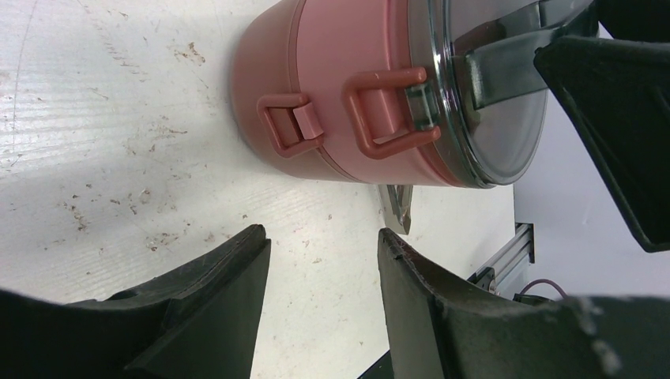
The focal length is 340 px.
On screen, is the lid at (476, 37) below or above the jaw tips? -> Above.
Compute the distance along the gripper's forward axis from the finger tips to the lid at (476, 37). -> 6.2cm.
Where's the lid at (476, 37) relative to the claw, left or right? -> Right.
